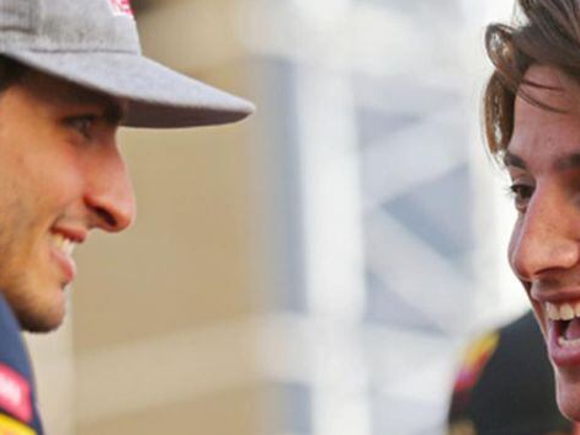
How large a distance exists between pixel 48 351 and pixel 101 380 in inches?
28.5

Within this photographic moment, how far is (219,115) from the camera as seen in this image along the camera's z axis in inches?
191

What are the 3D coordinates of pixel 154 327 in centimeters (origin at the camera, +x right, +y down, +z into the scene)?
(-59, 48, 1848)

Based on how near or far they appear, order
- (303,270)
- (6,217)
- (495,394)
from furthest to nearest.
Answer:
(303,270), (495,394), (6,217)

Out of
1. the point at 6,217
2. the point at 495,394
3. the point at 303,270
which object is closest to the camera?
the point at 6,217

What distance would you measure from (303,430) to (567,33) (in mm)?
11090

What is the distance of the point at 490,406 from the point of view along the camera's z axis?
27.3ft

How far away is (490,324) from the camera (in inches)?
637

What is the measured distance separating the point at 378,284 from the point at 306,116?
881mm

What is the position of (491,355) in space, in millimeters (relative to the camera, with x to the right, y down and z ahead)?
(399, 273, 8343)

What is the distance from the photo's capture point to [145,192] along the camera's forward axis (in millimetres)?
19253

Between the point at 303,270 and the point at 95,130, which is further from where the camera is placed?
the point at 303,270

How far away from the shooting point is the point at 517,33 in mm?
5408

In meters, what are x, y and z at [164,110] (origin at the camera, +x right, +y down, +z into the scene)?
(-0.14, -0.12, 4.76)

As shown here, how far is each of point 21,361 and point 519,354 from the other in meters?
4.50

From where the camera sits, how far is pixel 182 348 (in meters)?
18.1

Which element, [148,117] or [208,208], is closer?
[148,117]

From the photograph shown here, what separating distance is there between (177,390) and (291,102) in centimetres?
203

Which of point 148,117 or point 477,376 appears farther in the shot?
point 477,376

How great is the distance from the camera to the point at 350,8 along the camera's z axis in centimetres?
1620

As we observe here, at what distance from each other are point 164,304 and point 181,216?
488 millimetres

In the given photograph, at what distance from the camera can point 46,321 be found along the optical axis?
14.8 ft

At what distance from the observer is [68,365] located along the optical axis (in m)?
18.5
